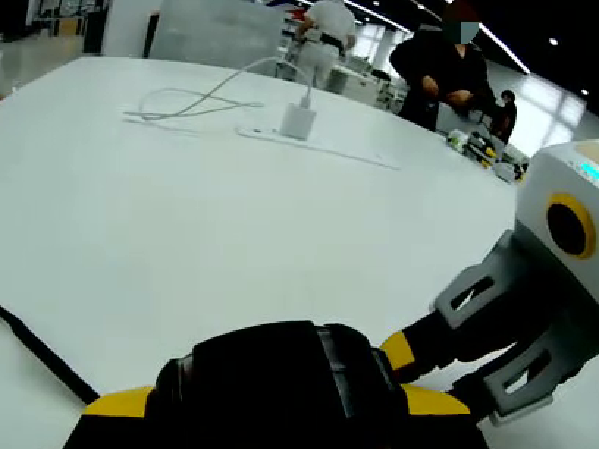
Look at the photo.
Q: distance from camera to the surface at (479, 415)? Tell me briefly.
A: Depth: 10.5 centimetres.
Q: I want the one farther from the camera, the surface at (118, 166) or the surface at (360, 190). Tell me briefly.
A: The surface at (360, 190) is further.
Q: Distance from the surface at (235, 84) to the surface at (479, 415)? Tell me briefly.
A: I'd say 78.2 centimetres.
Q: The surface at (282, 173): how much farther than the surface at (187, 222)? Tell me briefly.
A: My estimate is 12.7 centimetres.
Q: Estimate the camera's range to the surface at (235, 84). Tell me briefly.
A: It's 70.9 centimetres away.
Q: What's the camera's distance to the surface at (231, 118)? Tell me briefly.
A: Depth: 48.3 centimetres.
